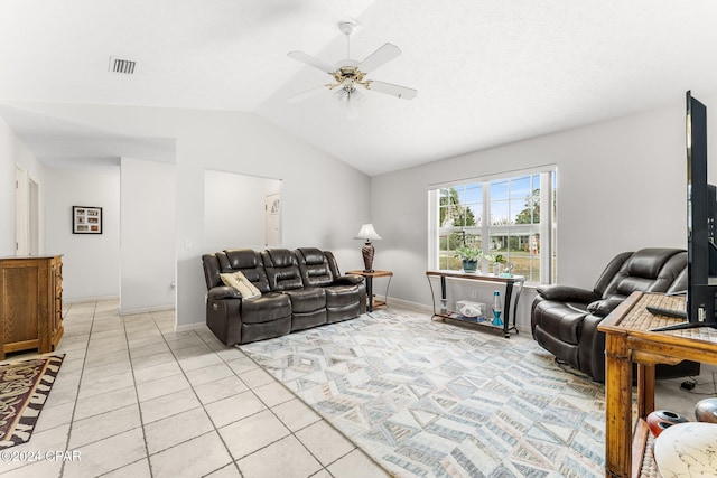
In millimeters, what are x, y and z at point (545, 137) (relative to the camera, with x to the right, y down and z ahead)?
(2265, -1238, 3816)

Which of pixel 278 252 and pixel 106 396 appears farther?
pixel 278 252

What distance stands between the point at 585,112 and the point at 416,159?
7.66 ft

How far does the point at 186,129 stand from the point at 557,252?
4890mm

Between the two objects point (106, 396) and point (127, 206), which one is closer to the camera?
point (106, 396)

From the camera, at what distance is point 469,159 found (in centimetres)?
460

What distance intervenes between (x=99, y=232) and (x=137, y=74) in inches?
163

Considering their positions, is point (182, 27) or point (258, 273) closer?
point (182, 27)

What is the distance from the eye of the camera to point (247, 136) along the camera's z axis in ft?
15.1

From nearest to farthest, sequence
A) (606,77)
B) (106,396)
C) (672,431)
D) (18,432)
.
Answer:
1. (672,431)
2. (18,432)
3. (106,396)
4. (606,77)

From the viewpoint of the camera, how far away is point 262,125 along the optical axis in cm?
476

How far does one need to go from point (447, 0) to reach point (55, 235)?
22.9 ft

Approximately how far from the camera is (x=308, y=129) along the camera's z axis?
4.83m

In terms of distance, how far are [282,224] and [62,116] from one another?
2.78 m

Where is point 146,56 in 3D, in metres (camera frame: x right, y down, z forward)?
(-1.90, -1.64, 2.81)

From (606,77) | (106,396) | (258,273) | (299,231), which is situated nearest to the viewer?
(106,396)

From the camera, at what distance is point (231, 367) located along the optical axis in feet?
9.41

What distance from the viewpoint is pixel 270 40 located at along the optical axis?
2.83 meters

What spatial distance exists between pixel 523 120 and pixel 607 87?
81 centimetres

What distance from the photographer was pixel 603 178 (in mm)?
3381

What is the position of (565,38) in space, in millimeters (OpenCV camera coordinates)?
(1606, -1558, 2441)

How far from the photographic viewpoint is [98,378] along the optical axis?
2.61m

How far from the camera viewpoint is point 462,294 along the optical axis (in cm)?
470
